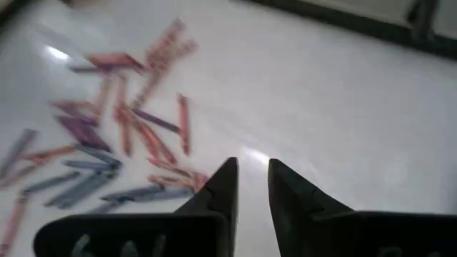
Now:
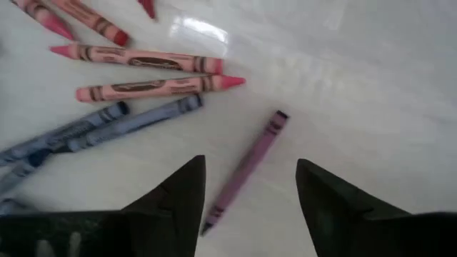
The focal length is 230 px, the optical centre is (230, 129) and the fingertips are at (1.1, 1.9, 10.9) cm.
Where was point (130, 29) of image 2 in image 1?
[177, 157]
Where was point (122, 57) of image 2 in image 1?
[171, 167]
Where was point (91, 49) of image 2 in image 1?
[161, 162]
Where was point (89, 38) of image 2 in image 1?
[162, 158]
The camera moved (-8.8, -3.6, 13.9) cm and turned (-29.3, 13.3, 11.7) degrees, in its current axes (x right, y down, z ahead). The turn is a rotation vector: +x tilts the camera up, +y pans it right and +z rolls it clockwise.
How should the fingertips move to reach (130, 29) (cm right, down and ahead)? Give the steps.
In image 1: (177, 157)
Lens distortion: small, but the point shifts too little to triangulate reliably
Estimated depth ≈ 12.4 cm
Right of the camera = (x - centre x) × depth / focal length = (130 - 230) × 12.4 / 230 = -5.4 cm
Down from the camera = (y - centre y) × depth / focal length = (29 - 129) × 12.4 / 230 = -5.4 cm
From the fingertips = (right, down, depth) - fingertips = (-5.4, -5.4, 12.4) - (1.1, 1.9, 10.9) = (-6.5, -7.3, 1.5) cm
Between the fingers? no
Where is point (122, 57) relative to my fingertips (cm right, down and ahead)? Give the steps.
In image 1: (171, 167)
Lens distortion: small, but the point shifts too little to triangulate reliably
Estimated depth ≈ 12.3 cm
Right of the camera = (x - centre x) × depth / focal length = (122 - 230) × 12.3 / 230 = -5.8 cm
Down from the camera = (y - centre y) × depth / focal length = (57 - 129) × 12.3 / 230 = -3.9 cm
From the fingertips = (right, down, depth) - fingertips = (-5.8, -3.9, 12.3) - (1.1, 1.9, 10.9) = (-6.9, -5.8, 1.4) cm
Between the fingers? no
